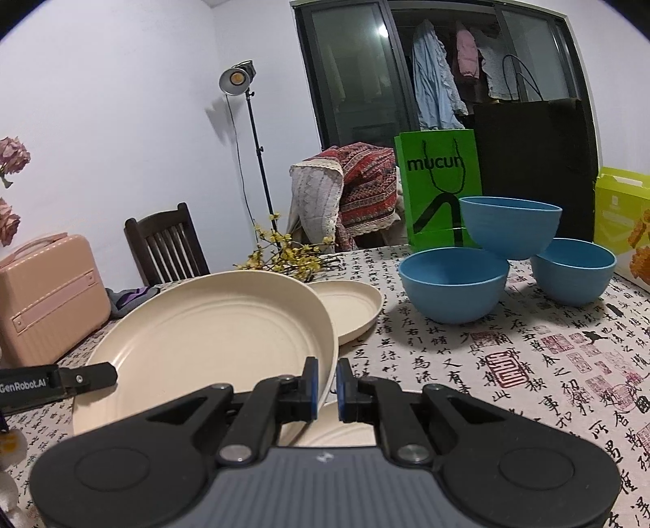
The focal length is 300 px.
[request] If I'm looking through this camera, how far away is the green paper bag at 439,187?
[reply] 0.598 meters
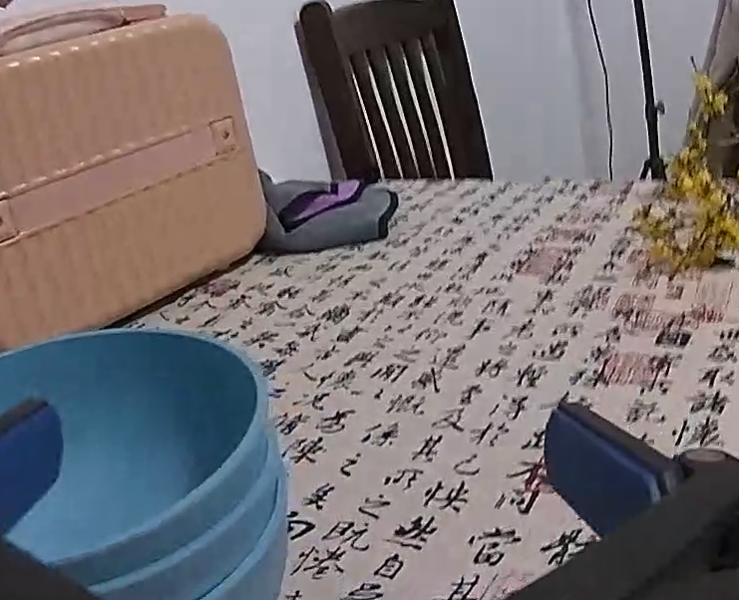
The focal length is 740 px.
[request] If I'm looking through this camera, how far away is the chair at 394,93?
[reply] 1.172 meters
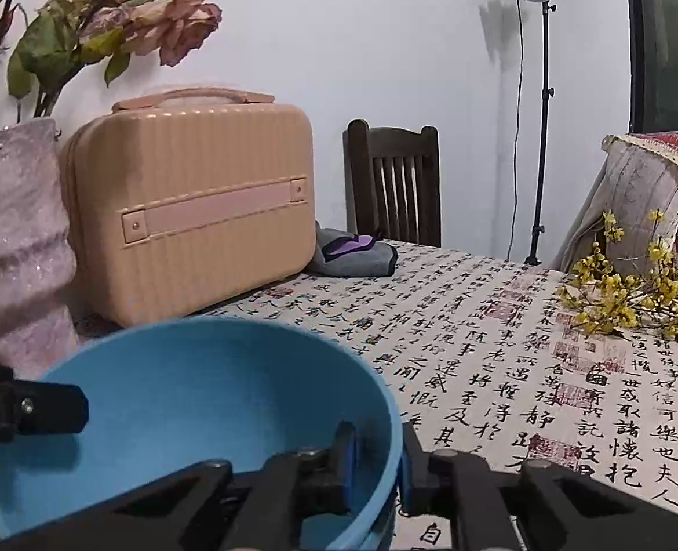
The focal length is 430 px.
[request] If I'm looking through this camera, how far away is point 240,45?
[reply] 0.671 meters
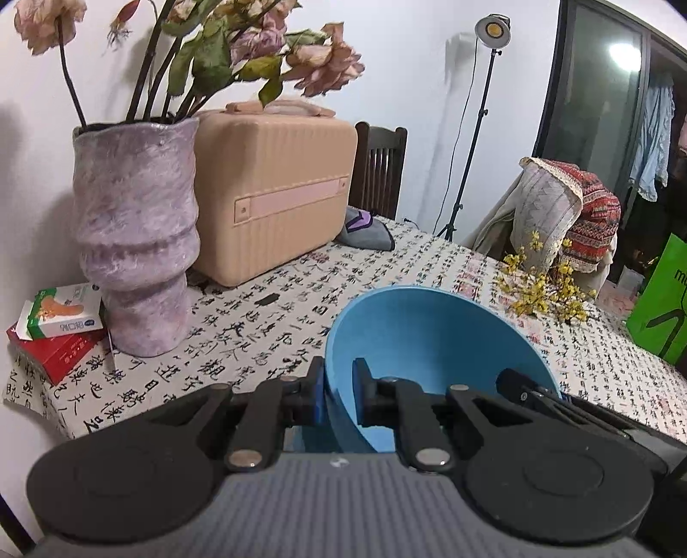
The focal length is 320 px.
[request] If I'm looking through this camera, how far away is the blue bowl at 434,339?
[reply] 0.229 meters
